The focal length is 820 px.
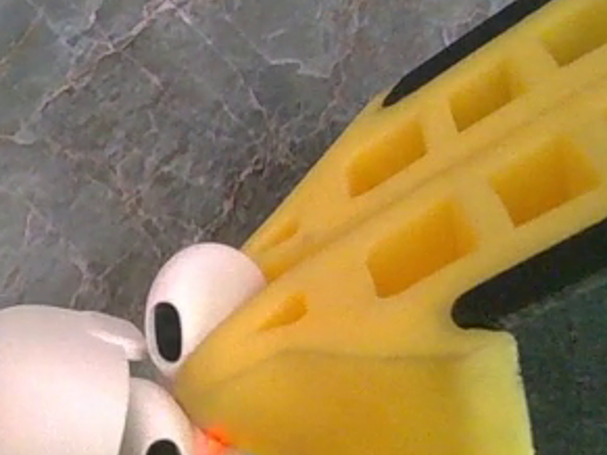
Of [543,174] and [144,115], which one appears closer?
[543,174]

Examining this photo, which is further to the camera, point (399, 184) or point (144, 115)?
point (144, 115)

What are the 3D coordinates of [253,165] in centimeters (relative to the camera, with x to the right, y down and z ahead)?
(-0.8, -1.0, 13.5)

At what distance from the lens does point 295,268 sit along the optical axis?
0.088 metres

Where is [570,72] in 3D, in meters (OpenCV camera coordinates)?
(0.026, -0.015, 0.088)

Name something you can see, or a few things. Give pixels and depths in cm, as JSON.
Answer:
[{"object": "white earbud", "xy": [205, 301], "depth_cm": 8.6}]

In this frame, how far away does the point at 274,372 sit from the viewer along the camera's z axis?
3.10 inches

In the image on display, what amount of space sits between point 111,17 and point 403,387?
78 mm

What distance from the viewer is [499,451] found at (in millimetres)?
72

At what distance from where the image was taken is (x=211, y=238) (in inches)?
5.08

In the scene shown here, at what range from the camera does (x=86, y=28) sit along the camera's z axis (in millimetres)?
121

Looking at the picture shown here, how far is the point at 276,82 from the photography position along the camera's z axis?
0.140 meters

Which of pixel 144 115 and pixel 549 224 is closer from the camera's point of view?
pixel 549 224

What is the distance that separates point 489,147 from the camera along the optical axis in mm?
85

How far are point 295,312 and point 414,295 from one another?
0.047ft

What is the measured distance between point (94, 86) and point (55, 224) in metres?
0.022

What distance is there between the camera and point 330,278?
0.083 metres
